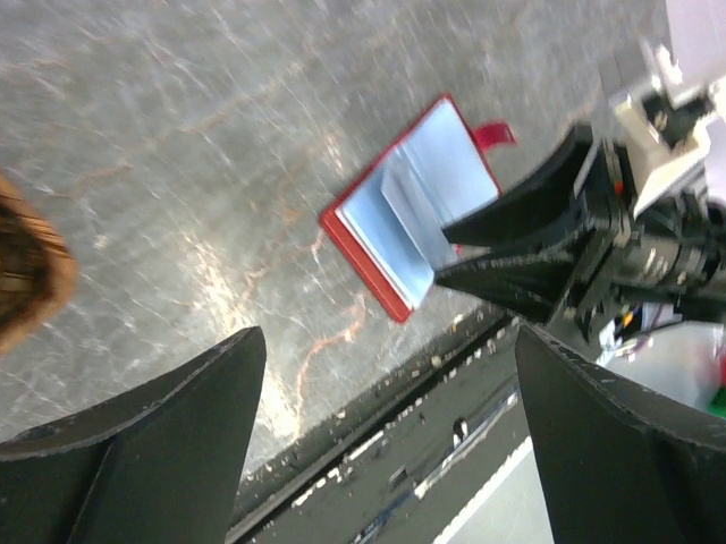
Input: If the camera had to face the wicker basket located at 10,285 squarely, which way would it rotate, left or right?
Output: left
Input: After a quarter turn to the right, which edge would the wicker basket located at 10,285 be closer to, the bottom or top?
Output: top
